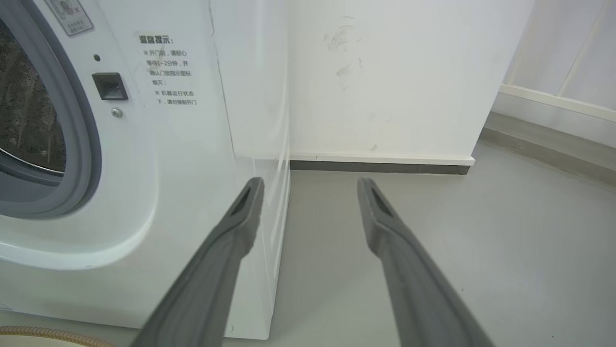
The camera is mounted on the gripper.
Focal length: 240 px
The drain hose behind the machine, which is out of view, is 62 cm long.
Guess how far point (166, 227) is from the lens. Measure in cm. 25.9cm.
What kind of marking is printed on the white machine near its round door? Dark Chinese text
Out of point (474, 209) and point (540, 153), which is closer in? Point (474, 209).
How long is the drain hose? 62 cm
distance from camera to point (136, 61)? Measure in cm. 16.2cm.
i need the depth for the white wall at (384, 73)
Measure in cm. 73.1cm.
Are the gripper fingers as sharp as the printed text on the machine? No, the gripper fingers look blurrier than the printed text.
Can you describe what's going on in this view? A white front-loading machine with a round door stands on the left, on a smooth grey floor. Behind it is a white panel with a dark strip along its bottom edge, and more pale surfaces are on the right. Two grey gripper fingers reach up from the bottom of the picture.
